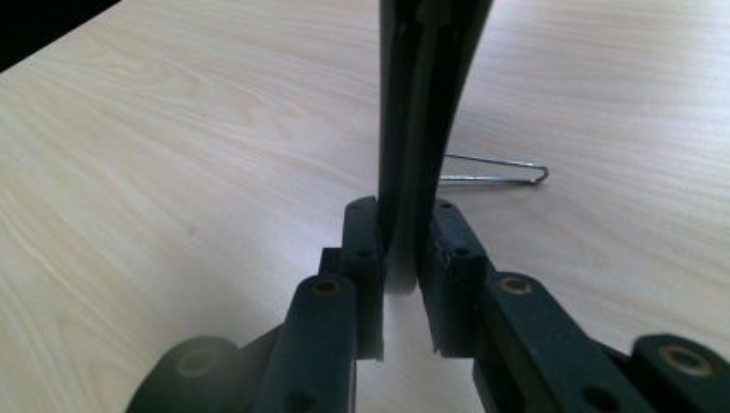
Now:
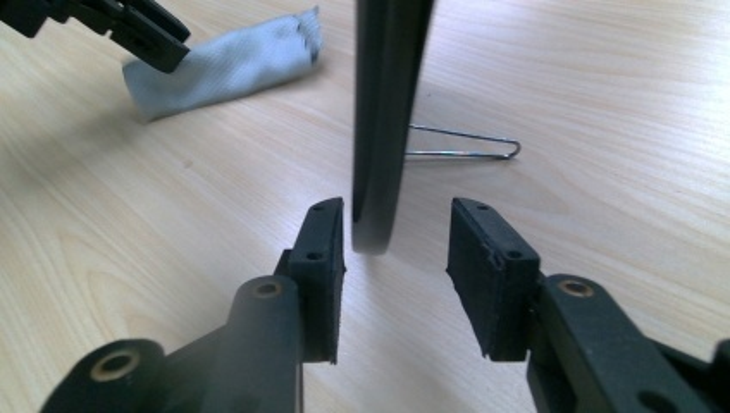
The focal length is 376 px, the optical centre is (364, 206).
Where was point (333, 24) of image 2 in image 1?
[332, 65]
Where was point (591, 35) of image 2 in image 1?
[605, 60]
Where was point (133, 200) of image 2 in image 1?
[135, 275]
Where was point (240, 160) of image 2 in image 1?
[246, 224]
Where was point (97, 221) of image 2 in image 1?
[98, 301]
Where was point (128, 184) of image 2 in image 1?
[129, 257]
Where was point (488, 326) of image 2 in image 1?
on the gripper
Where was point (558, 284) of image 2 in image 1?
on the gripper
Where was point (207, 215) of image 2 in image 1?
[215, 290]
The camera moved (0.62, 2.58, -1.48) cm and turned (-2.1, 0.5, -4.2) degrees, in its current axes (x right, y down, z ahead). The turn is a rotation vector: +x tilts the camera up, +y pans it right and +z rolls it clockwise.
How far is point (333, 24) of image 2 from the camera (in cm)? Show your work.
Match in image 1: (332, 65)
Lens distortion: small
With the camera's turn undone = (332, 65) rotated by (2.1, -0.5, 4.2) degrees = (339, 47)
Disparity in y = 47 - 24 = 23 px
Pixels from centre = 47 - 206 = -159 px
Depth = (focal length · move down - pixels from centre · move ahead) / disparity = (376 · 2.58 - (-159) · (-1.48)) / 23 = (970.08 - 235.32) / 23 = 734.76 / 23 = 31.9 cm
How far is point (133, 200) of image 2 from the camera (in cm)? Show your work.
Match in image 1: (135, 275)
Lens distortion: small
With the camera's turn undone = (135, 275) rotated by (2.1, -0.5, 4.2) degrees = (128, 244)
Disparity in y = 244 - 200 = 44 px
Pixels from centre = 244 - 206 = 38 px
Depth = (focal length · move down - pixels from centre · move ahead) / disparity = (376 · 2.58 - 38 · (-1.48)) / 44 = (970.08 - (-56.24)) / 44 = 1026.32 / 44 = 23.3 cm
